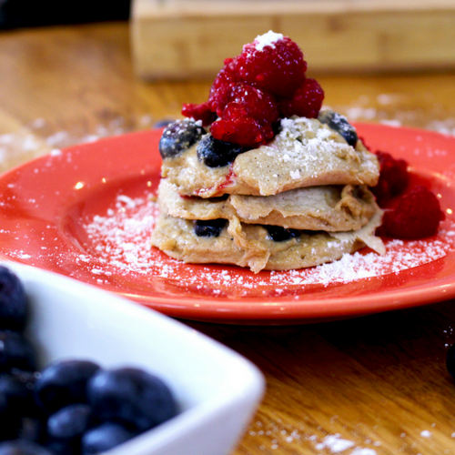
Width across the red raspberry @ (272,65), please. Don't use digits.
Two centimetres.
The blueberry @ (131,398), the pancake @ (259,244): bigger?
The pancake.
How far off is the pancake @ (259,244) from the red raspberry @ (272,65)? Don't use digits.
Six centimetres.
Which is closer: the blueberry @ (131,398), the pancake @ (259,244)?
The blueberry.
